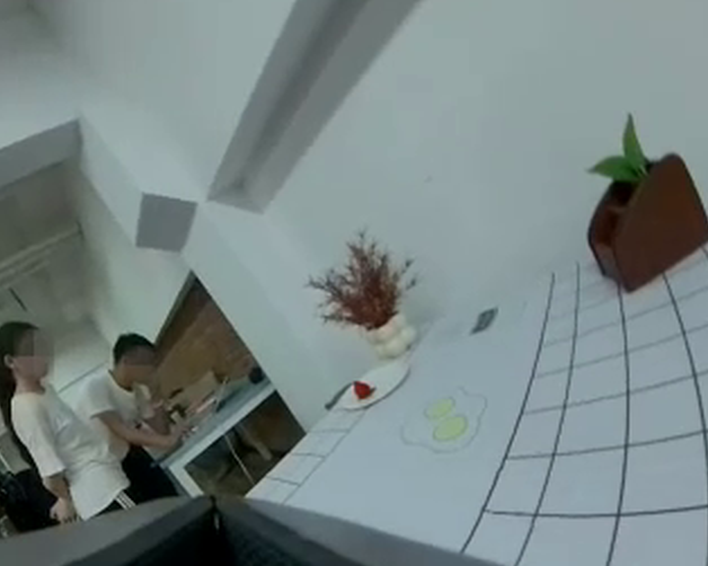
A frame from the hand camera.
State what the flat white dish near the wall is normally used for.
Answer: Serving or holding food
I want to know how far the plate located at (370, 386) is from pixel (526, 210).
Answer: 50.1 centimeters
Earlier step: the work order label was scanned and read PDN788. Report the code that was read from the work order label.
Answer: The work order label read PDN788.
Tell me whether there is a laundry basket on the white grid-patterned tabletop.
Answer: No, there isn't.
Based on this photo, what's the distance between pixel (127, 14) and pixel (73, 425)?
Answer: 156.0 centimeters
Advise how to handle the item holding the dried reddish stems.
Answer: Grip its body gently and keep it upright so the brittle stems don't snap or fall out.
